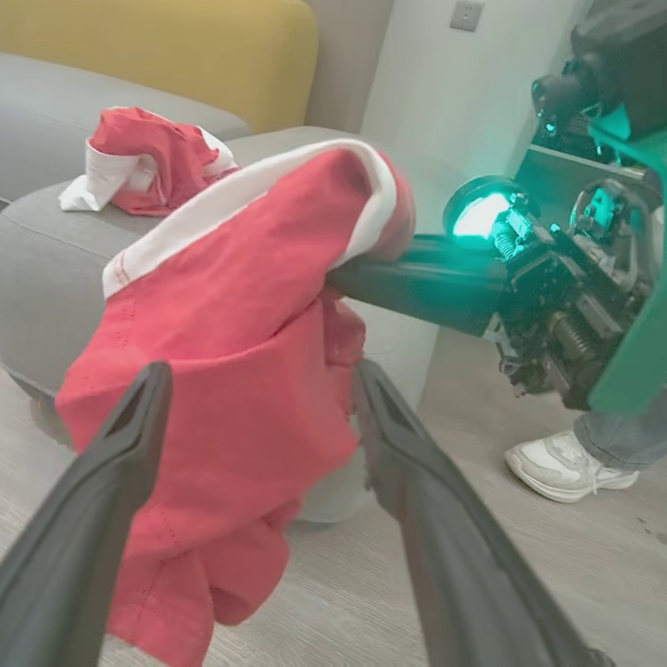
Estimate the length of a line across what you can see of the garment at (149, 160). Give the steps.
Real size ≈ 11.6 cm
Edges: (146, 215), (152, 113)
Apparent size = √((152 - 146)² + (215 - 113)²) = 102 px
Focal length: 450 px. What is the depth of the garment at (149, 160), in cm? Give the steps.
Depth = focal length · real size / apparent size = 450 · 11.6 / 102 = 51.2 cm
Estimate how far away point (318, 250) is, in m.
0.17
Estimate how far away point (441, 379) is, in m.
1.00
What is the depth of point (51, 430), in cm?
70.7
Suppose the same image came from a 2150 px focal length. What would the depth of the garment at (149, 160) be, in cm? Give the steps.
Depth = focal length · real size / apparent size = 2150 · 11.6 / 102 = 244.5 cm
